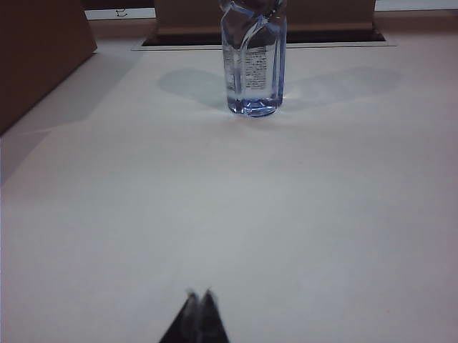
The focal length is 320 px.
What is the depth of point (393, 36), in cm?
49.3
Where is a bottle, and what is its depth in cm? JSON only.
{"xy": [253, 24], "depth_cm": 28.7}
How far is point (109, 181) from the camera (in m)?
0.286
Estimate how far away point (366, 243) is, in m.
0.222
